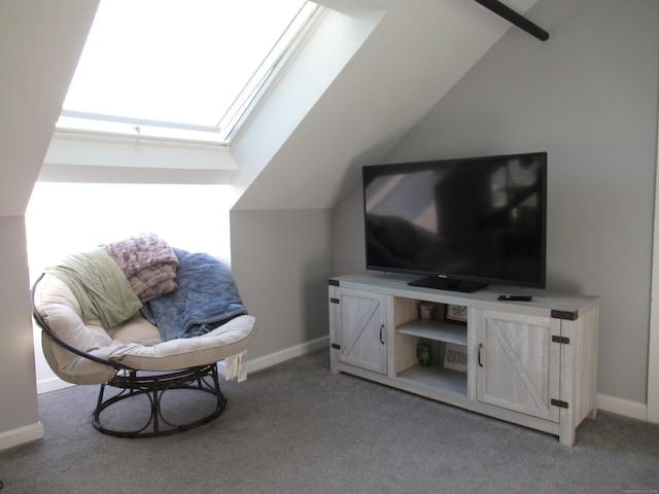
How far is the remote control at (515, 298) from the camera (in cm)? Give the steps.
Edges: (497, 297), (532, 299)
Physical size across the view ~ 18.4 cm
Size in the image = sqrt((532 - 497)**2 + (299 - 297)**2) = 35 px
Focal length ~ 500 px
Distance = focal length * physical size / size in the image = 500 * 18.4 / 35 = 262.9 cm
